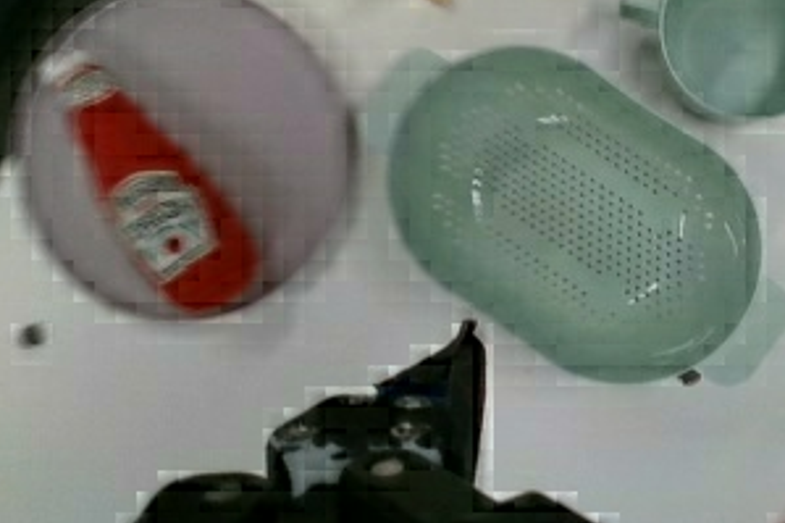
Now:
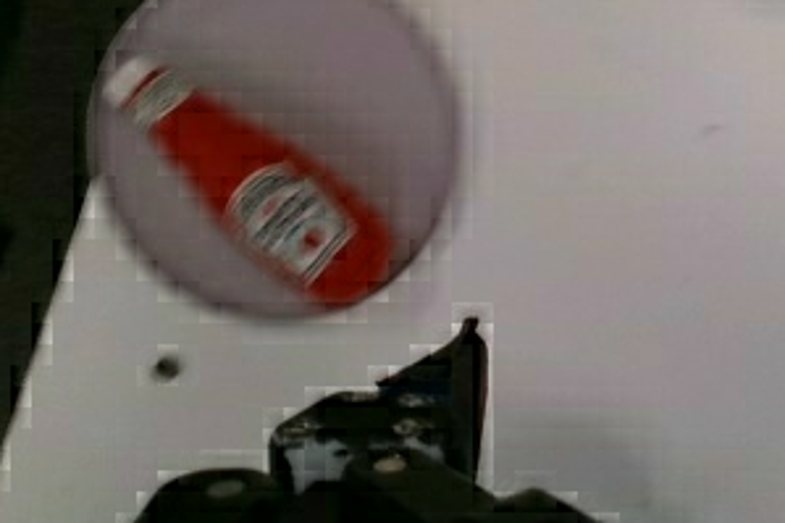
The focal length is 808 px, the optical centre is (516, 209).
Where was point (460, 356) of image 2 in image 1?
on the gripper
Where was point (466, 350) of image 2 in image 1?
on the gripper
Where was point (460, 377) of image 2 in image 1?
on the gripper
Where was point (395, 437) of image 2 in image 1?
on the gripper
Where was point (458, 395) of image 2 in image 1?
on the gripper
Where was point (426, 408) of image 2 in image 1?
on the gripper
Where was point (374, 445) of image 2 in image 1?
on the gripper
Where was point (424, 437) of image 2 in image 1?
on the gripper
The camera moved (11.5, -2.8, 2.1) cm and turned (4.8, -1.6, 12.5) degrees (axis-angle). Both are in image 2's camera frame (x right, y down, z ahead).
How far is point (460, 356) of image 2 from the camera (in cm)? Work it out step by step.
Same point in image 1: it moves with the camera, so can't triangulate
Estimated depth ≈ 14.0 cm
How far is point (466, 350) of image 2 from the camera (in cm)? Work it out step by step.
Same point in image 1: it moves with the camera, so can't triangulate
Estimated depth ≈ 14.4 cm
